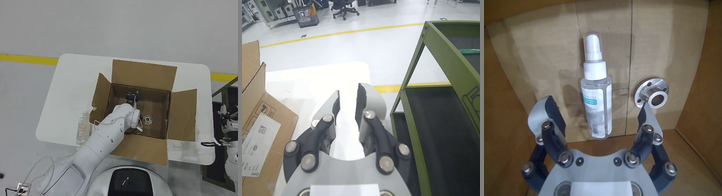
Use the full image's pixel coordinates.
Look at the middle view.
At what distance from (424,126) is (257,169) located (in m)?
0.59

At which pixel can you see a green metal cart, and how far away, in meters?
(431, 68), 1.287 meters

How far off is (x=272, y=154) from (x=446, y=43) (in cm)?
52.2

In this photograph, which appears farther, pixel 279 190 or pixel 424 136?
pixel 424 136

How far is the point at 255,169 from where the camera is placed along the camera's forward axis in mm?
197

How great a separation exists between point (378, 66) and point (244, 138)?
1367 mm

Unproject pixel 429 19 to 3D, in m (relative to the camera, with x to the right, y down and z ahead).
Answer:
(1.414, -1.594, 2.038)

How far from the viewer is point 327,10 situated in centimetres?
294.3

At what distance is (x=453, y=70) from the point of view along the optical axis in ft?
0.79

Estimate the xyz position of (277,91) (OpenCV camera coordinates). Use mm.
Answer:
(-389, -30, 432)

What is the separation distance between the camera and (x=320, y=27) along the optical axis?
7.296ft

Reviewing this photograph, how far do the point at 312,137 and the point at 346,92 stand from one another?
33.4 centimetres

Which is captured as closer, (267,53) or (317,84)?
(317,84)

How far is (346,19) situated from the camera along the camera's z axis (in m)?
2.36

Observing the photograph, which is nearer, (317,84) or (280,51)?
(317,84)

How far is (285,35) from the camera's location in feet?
7.25

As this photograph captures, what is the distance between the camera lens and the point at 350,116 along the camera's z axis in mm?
347

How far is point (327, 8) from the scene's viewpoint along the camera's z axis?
9.967ft
